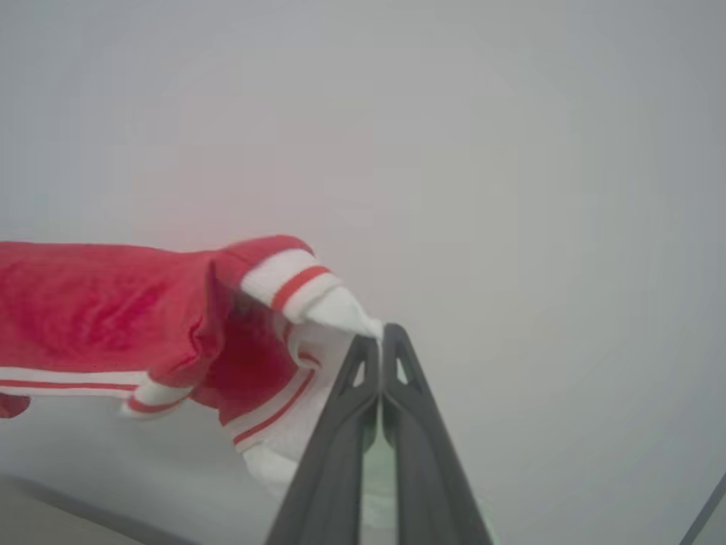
depth reading for the point at (595, 499):
333 mm.
the point at (536, 481) distance from viewpoint:
339 mm.
the point at (221, 471) depth value:
415 mm.
proximity winner the point at (476, 396) vs the point at (57, 452):
The point at (476, 396).
